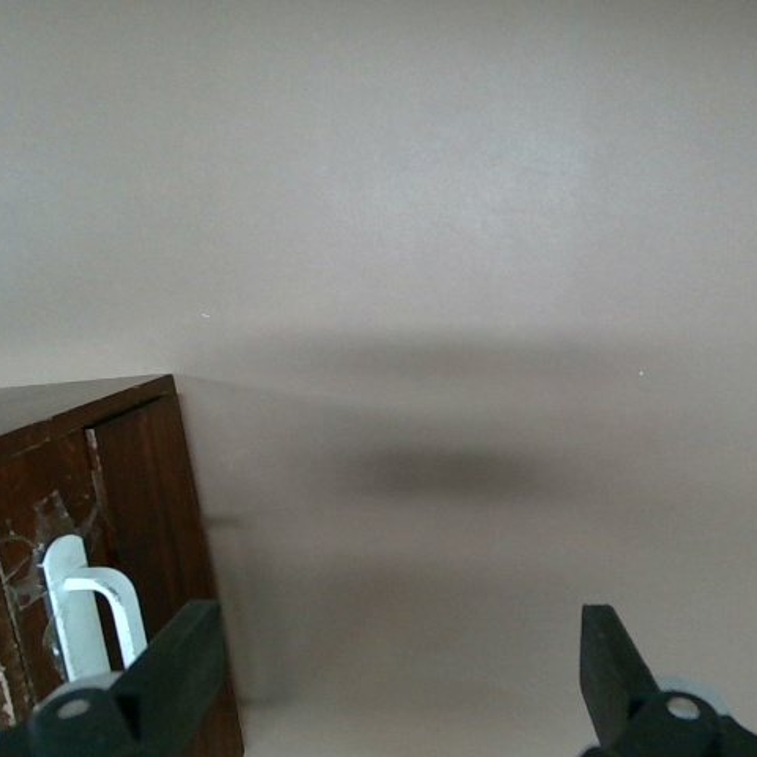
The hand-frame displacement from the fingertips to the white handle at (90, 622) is 0.190m left, 0.113m down and 0.172m forward.
